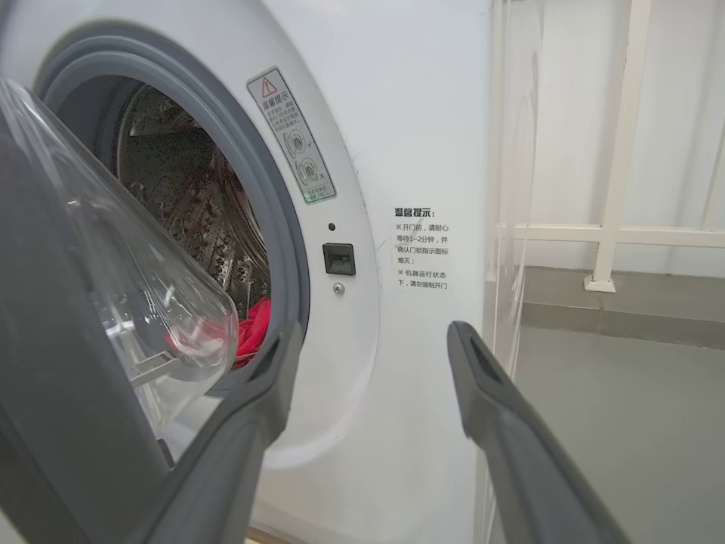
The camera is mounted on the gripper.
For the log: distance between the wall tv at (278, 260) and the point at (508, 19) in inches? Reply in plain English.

I can't tell, because I don't see any wall tv.

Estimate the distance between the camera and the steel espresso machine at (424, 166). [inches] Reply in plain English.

I can't find the steel espresso machine in this picture.

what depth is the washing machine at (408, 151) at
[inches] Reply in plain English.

Roughly 7.6 in.

